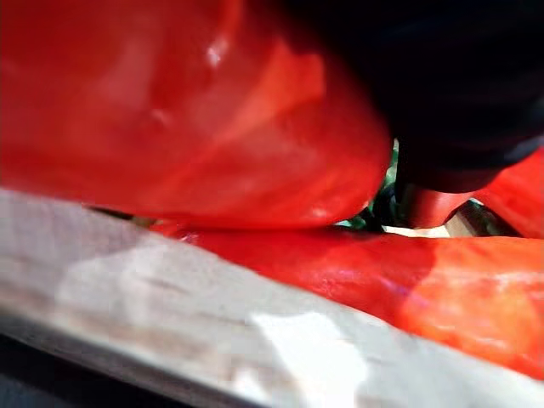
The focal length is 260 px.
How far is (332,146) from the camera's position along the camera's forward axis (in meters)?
0.081

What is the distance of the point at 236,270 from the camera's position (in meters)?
0.087

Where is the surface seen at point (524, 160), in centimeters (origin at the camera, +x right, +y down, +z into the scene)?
(10.7, -2.3, 11.3)

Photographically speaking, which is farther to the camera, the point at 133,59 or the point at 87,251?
the point at 87,251

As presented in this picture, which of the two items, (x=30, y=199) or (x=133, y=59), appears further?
(x=30, y=199)

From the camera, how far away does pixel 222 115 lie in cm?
6.1

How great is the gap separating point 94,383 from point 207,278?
41 mm

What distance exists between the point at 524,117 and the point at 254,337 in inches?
3.72

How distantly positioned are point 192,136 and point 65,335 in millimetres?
62

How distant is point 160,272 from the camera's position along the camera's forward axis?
0.265ft

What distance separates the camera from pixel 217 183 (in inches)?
2.91

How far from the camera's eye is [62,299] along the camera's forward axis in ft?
0.234

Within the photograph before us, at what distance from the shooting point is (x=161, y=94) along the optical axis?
5.4 cm

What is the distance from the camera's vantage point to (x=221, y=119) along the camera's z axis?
0.202ft

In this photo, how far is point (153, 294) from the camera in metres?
0.077

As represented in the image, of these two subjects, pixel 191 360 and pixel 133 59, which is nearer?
pixel 133 59

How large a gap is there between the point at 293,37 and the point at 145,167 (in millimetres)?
48

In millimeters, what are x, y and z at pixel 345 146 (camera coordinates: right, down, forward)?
(23, -23, 88)

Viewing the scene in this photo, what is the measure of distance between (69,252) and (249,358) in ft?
0.206

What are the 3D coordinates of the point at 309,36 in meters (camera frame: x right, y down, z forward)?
(0.007, -0.043, 0.063)
